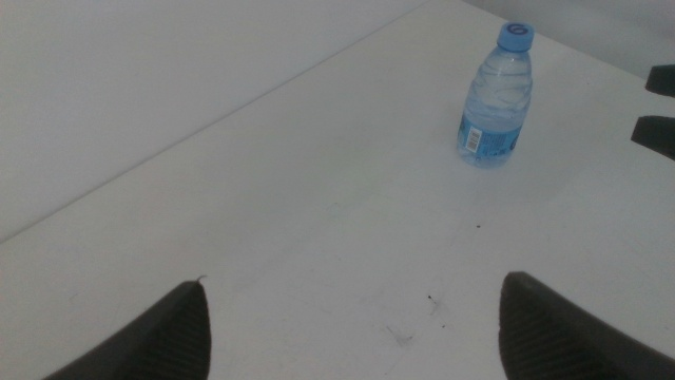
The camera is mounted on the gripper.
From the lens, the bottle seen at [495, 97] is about 49 cm away.
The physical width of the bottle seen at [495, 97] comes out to 6 cm.
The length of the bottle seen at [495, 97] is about 16 cm.
